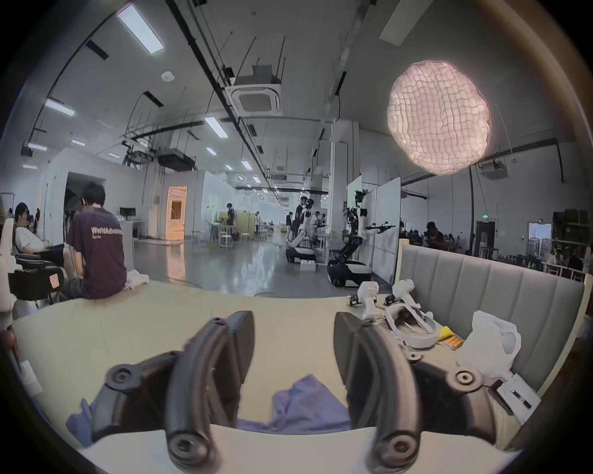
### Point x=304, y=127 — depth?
Approx. 19.3 feet

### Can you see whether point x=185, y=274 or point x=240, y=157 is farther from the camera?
Point x=240, y=157

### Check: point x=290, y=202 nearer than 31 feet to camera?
Yes

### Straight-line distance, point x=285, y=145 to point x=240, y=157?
Approx. 6.7 feet

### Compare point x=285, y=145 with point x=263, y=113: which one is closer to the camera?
Point x=263, y=113

